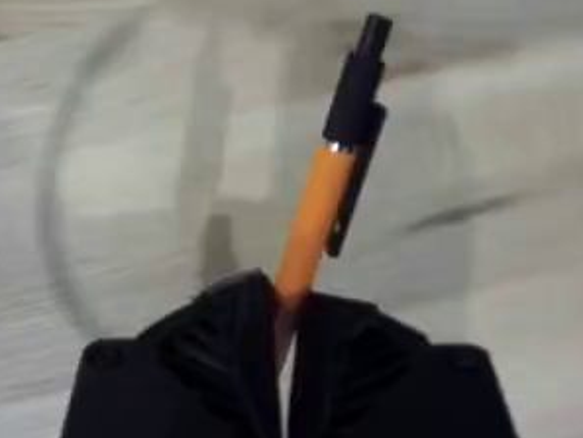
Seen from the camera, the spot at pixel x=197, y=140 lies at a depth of 28 centimetres.
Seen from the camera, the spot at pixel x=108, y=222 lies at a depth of 28 centimetres.
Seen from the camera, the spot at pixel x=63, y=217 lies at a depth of 28 centimetres.
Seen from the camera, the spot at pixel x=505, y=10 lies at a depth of 29 centimetres.
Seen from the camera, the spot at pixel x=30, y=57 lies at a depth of 27 centimetres.
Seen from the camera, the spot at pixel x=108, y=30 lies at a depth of 27 centimetres.
